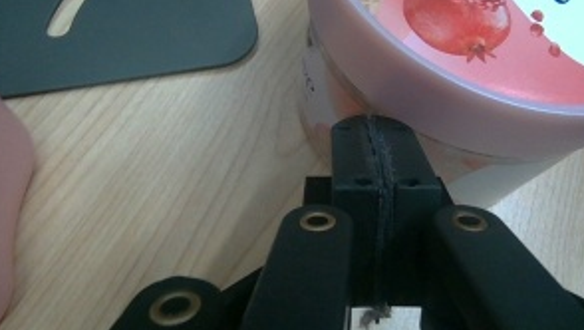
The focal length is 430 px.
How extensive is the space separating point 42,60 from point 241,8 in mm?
72

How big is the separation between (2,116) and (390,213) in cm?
11.1

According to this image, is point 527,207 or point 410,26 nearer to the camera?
point 410,26

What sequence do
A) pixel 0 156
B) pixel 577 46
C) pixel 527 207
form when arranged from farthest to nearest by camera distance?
pixel 527 207
pixel 0 156
pixel 577 46

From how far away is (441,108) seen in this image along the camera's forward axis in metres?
0.077

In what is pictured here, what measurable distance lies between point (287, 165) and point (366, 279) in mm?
69

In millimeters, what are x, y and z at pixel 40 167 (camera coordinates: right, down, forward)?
(-77, 1, 140)

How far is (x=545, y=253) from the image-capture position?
13.8 centimetres

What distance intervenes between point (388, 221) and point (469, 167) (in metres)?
0.027

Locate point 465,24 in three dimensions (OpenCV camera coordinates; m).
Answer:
(0.032, -0.026, 0.076)

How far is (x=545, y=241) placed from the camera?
14.0cm

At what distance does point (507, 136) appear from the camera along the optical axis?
7.6cm

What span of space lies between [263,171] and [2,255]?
7.3 cm

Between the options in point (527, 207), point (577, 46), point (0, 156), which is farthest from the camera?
point (527, 207)

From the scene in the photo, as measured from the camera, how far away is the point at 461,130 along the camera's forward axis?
8.0 cm

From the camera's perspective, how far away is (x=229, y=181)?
0.142 m

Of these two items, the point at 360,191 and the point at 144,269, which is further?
the point at 144,269

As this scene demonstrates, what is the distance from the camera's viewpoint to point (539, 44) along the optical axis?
7.5 centimetres

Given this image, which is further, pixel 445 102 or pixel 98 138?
pixel 98 138

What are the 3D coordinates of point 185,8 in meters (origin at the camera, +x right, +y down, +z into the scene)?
(-0.041, -0.060, 0.166)

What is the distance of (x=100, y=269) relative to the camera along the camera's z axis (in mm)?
129

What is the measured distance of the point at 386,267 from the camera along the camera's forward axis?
8.0 cm
